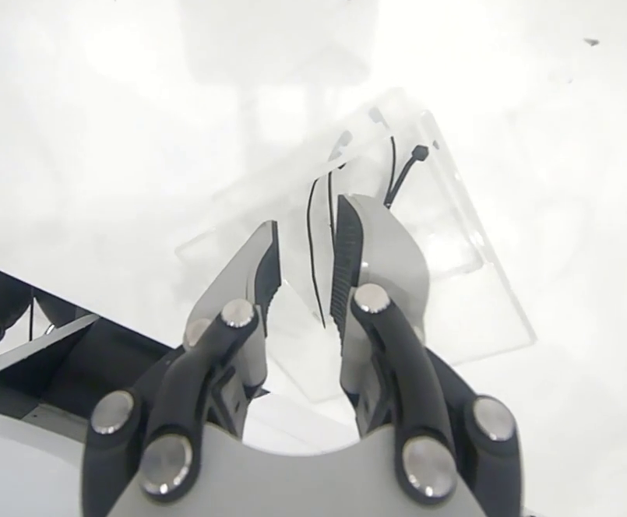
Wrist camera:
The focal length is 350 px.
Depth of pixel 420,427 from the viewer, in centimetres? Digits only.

6.6

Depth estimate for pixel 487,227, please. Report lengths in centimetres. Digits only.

14.7

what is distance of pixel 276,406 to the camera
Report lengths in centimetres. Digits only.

23.0

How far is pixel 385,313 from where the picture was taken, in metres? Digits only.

0.087

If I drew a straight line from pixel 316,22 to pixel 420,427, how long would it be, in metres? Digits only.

0.119

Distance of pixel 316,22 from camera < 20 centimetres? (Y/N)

Y

